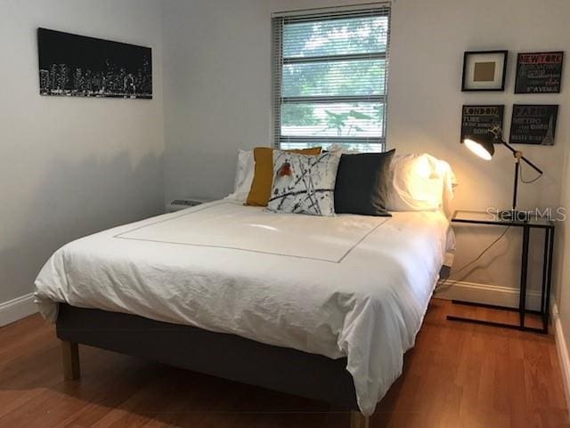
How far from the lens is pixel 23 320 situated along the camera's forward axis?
3.18 metres

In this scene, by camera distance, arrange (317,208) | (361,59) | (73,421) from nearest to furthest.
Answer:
1. (73,421)
2. (317,208)
3. (361,59)

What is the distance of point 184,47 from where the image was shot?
13.5 feet

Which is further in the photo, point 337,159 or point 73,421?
point 337,159

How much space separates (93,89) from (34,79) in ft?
1.55

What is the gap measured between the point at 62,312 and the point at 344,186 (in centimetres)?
164

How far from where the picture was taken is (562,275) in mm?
2932

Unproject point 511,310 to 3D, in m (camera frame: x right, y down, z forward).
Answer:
(1.46, 0.63, 3.39)

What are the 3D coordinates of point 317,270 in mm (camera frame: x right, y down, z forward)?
(119, 209, 1926)

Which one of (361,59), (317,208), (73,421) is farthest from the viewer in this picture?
(361,59)

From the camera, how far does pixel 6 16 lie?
2.96 meters

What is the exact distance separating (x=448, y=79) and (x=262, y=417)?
238 centimetres

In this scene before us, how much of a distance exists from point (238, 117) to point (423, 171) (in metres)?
1.54

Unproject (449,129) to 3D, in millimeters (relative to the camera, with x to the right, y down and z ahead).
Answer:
(1067, -550, 3412)

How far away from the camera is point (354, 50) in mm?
3635

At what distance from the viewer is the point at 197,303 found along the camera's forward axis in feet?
6.60

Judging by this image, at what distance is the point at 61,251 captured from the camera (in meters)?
2.31

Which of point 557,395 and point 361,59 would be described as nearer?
point 557,395

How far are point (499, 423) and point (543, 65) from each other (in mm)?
2100

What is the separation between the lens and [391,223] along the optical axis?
2836 mm

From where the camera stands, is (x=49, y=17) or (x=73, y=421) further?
(x=49, y=17)

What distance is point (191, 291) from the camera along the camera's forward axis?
2016 mm

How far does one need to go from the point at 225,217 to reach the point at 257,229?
15.1 inches
